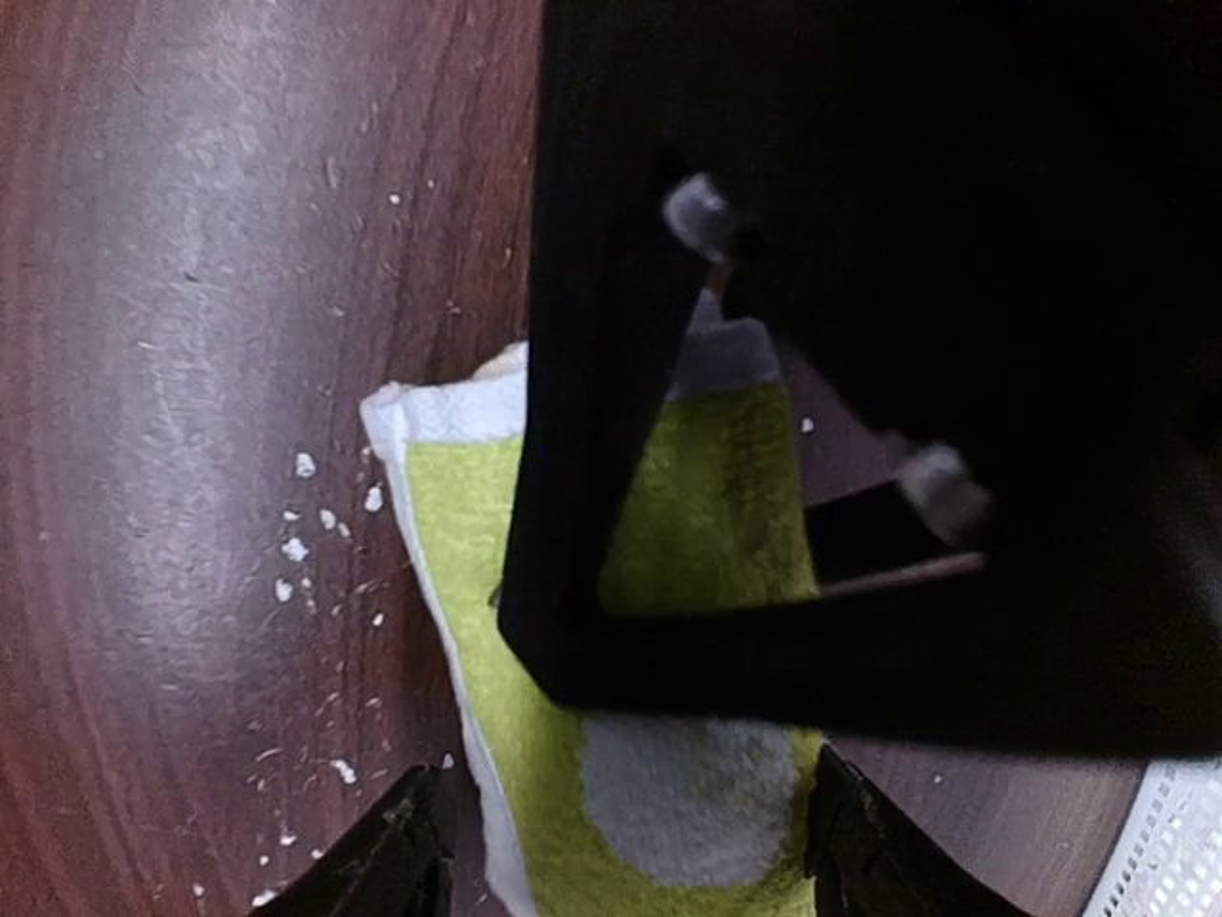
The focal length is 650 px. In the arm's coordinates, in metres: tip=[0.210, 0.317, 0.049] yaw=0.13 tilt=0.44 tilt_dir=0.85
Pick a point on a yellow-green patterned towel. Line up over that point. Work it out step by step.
Yellow-green patterned towel: pixel (625, 816)
Going straight down, the gripper lands at: (630, 801)
Offset right in the picture ≈ -0.006 m
Offset up in the picture ≈ 0.009 m (as if seen from straight overhead; perspective puts the point's pixel below the landing spot)
Picture right, in the arm's axes = (cos(yaw), sin(yaw)) = (cos(0.13), sin(0.13)) = (0.992, 0.130)
Picture up, in the arm's axes = (-sin(yaw), cos(yaw)) = (-0.130, 0.992)
Move = offset right · picture right + offset up · picture up = -0.006 · (0.992, 0.130) + 0.009 · (-0.130, 0.992) = (-0.007, 0.008) m
New position = tip + move = (0.210, 0.317) + (-0.007, 0.008) = (0.203, 0.325) m
Length of the move = √((-0.007)² + 0.008²) = 0.011 m
Lined up already (within 0.02 m)? 0.011 < 0.02, so yes
